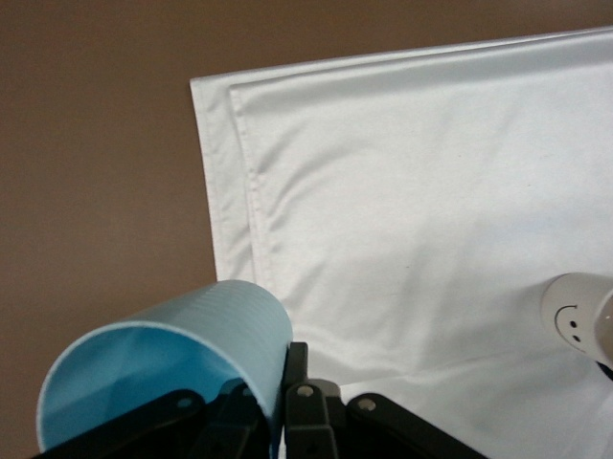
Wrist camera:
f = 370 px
the spot at 301,380 camera depth (centimetres) = 13
the spot at 584,284 camera depth (centimetres) = 38
the spot at 170,288 camera depth (centimetres) = 42
